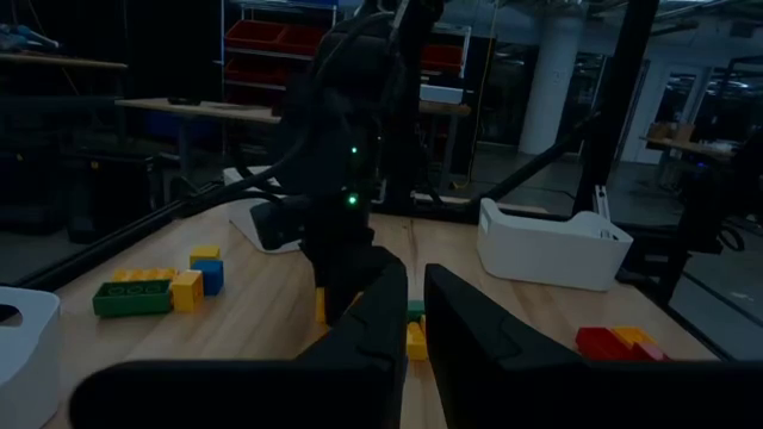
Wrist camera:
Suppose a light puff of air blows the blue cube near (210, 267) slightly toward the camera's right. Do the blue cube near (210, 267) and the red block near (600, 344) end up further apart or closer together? closer together
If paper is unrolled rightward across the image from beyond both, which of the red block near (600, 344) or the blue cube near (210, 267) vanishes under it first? the blue cube
